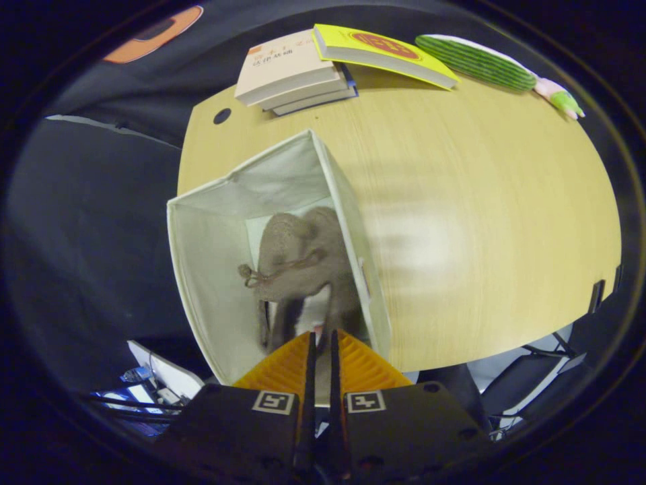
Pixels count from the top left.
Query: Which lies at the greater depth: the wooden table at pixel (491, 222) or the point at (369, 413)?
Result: wooden table at pixel (491, 222)
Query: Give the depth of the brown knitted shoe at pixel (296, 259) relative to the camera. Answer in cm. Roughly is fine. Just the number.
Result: 29
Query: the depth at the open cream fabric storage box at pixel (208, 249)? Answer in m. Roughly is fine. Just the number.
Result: 0.26
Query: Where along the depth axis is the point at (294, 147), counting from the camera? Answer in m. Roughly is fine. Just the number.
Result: 0.17
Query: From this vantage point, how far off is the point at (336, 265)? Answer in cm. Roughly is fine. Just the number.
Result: 27
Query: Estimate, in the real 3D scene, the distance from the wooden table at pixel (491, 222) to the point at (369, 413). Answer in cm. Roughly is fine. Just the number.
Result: 32
